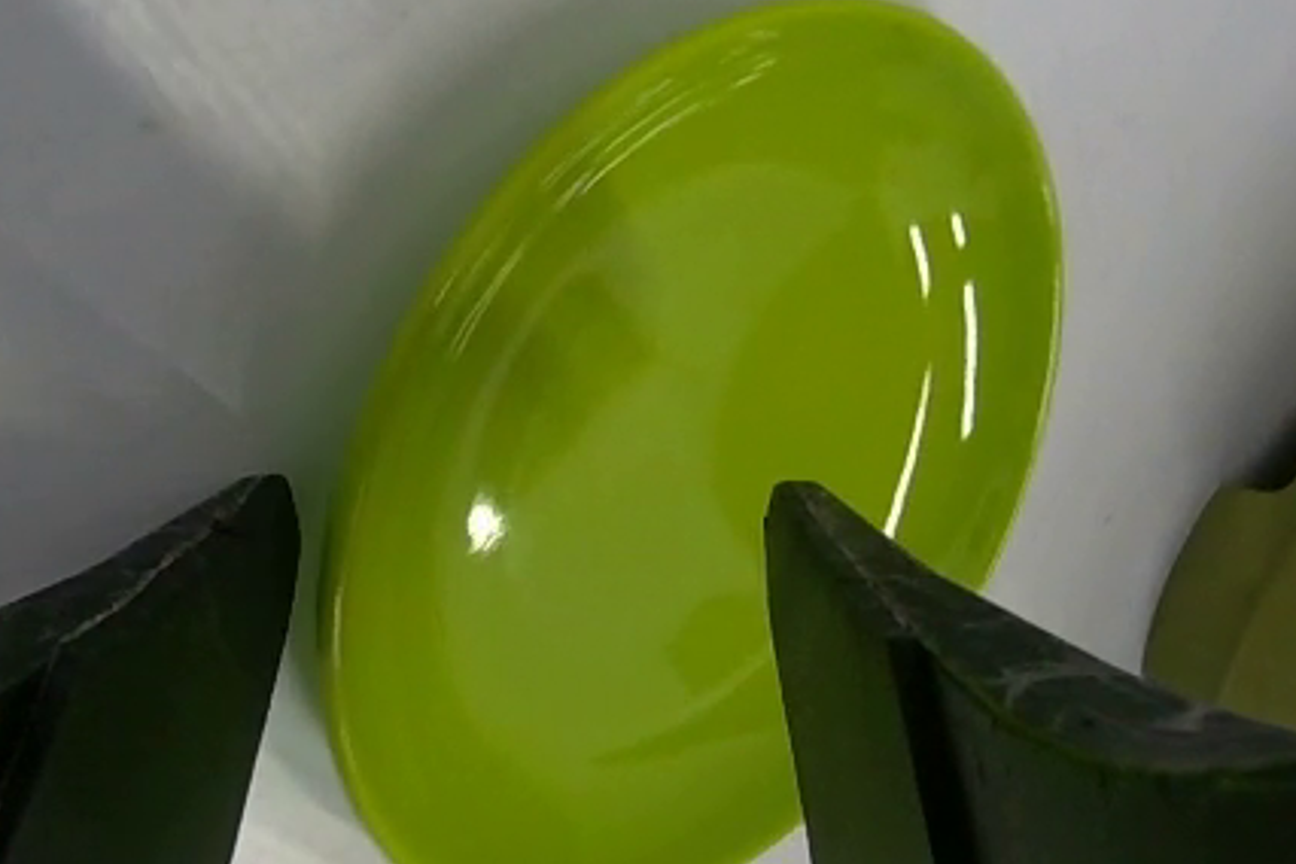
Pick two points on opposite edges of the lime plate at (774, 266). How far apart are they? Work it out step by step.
Physical size ≈ 14.7 cm
Edge pixels: (383, 845), (987, 66)
Size in pixels = √((987 − 383)² + (845 − 66)²) = 986 px
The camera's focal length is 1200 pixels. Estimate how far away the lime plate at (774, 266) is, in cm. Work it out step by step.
Distance = focal length × physical size / size in pixels = 1200 × 14.7 / 986 = 17.9 cm
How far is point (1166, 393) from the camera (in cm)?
30.5
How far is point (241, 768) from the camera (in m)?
0.129
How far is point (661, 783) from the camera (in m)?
0.206
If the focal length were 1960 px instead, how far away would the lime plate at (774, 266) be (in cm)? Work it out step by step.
Distance = focal length × physical size / size in pixels = 1960 × 14.7 / 986 = 29.2 cm
